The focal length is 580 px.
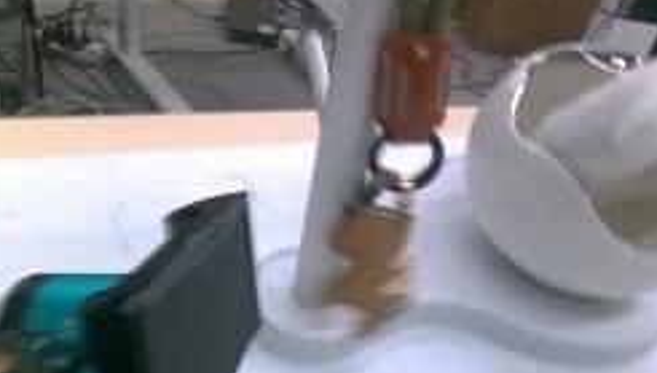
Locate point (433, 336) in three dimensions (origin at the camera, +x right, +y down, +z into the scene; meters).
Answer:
(0.048, 0.070, 0.263)

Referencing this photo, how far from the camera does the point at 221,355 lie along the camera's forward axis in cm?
8.9

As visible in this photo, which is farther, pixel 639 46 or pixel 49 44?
pixel 639 46

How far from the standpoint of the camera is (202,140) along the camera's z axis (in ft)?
1.23

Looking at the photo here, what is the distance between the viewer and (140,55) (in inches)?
69.39

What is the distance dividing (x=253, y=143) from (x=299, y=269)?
0.487 feet

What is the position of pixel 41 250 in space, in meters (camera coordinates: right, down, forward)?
(-0.122, 0.029, 0.272)

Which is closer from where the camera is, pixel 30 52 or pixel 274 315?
pixel 274 315

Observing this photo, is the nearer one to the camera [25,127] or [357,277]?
[357,277]

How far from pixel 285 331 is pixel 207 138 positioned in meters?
0.17

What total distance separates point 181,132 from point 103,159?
55 mm

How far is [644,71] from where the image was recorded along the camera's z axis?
0.22 metres

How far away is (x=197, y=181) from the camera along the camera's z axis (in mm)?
334

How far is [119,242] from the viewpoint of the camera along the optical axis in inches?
11.16

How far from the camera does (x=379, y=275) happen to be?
0.702 feet

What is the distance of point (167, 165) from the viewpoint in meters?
0.34

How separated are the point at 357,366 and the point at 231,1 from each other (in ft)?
7.40

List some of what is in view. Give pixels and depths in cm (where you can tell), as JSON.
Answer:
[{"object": "white bowl", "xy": [548, 205], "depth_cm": 23.9}, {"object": "orange tag", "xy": [411, 84], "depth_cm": 17.7}, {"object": "tan charm", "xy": [371, 267], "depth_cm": 21.3}, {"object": "metal ring", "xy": [406, 156]}]
